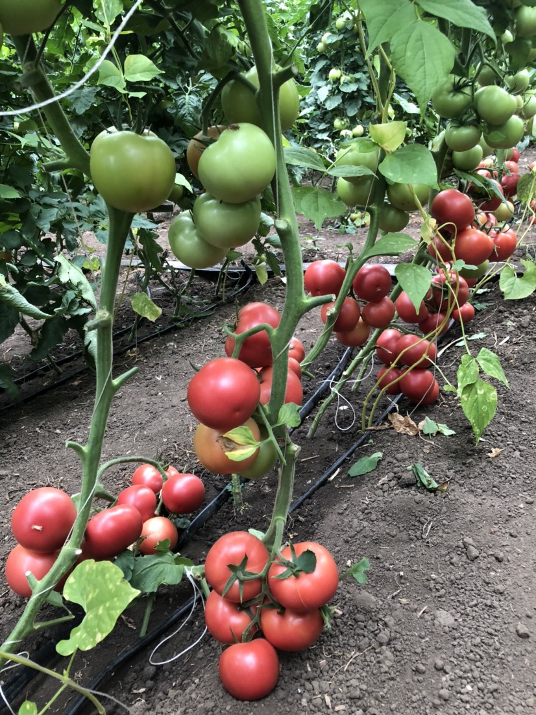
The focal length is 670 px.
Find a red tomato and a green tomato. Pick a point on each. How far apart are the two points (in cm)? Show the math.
Red tomato: pixel (224, 393), depth ≈ 65.4 cm
Green tomato: pixel (132, 169), depth ≈ 58.3 cm
Gap in the image plane ≈ 21.1 cm
Depth gap = 65.4 - 58.3 = 7.1 cm
Straight-line distance = √(gap in the image plane² + depth gap²) = √(21.1² + 7.1²) = 22.3 cm
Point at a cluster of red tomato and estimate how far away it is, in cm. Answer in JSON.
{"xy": [103, 527], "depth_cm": 78.1}
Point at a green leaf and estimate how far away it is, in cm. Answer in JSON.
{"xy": [95, 603], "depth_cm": 64.0}
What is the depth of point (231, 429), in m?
0.679
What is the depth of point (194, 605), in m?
0.880
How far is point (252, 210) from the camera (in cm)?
63.9
